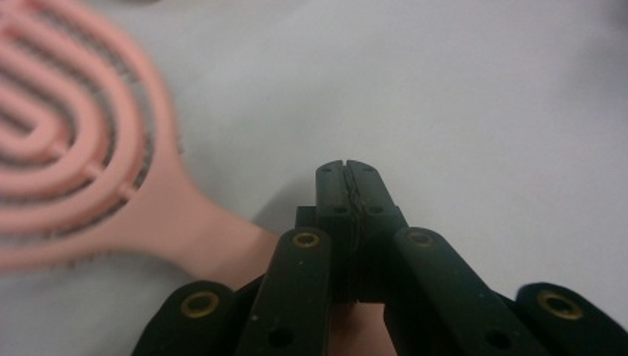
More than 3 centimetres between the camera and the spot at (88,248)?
yep
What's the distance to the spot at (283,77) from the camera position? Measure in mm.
143 millimetres
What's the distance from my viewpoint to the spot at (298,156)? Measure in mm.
128 millimetres
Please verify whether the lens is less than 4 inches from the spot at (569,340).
yep
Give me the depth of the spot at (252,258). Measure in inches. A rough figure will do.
3 inches
